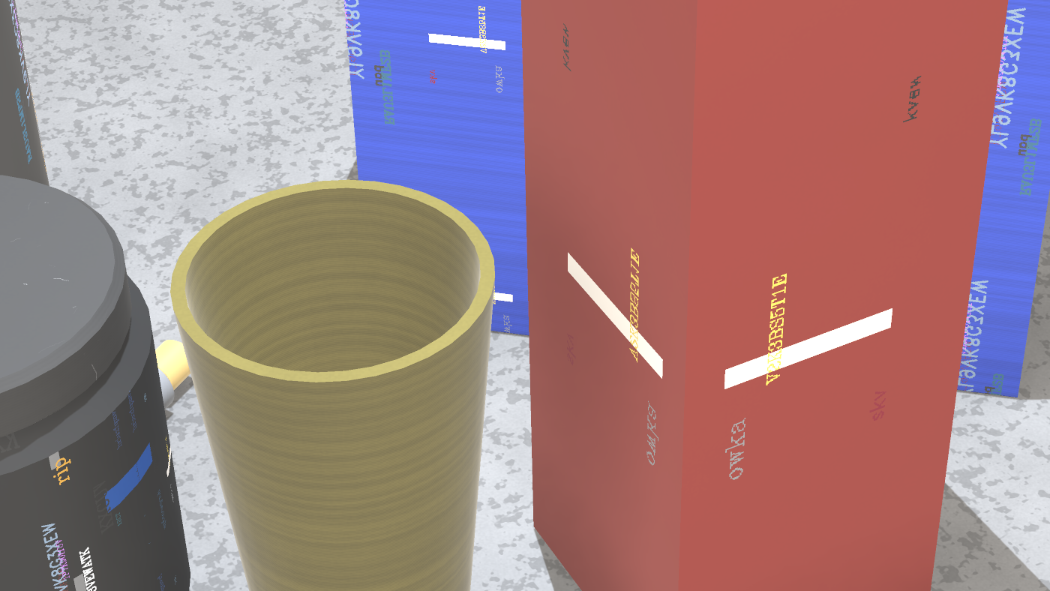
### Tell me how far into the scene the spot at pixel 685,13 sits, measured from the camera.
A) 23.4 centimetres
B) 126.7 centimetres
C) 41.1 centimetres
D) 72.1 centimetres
C

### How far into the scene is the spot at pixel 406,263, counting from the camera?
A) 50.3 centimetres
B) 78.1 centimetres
A

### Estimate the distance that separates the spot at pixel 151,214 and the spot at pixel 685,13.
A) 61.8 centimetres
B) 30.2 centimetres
B

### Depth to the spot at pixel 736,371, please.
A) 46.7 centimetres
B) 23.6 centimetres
A

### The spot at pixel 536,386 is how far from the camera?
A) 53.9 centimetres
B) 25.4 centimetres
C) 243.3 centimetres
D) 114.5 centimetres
A

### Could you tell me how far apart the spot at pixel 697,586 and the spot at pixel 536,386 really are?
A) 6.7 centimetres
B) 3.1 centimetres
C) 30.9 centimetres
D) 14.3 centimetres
A

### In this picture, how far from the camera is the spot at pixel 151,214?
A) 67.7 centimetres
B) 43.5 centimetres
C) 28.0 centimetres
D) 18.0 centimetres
A

